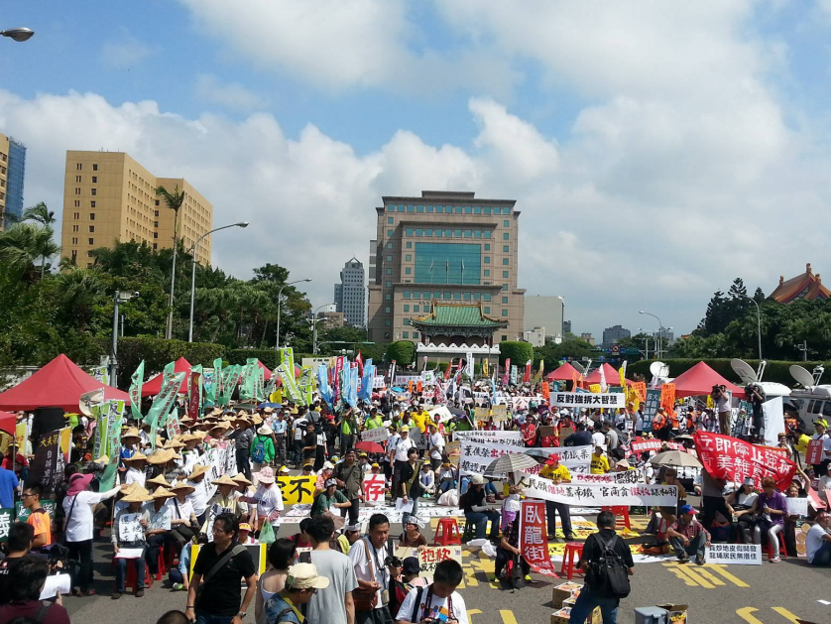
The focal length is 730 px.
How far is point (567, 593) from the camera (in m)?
8.40
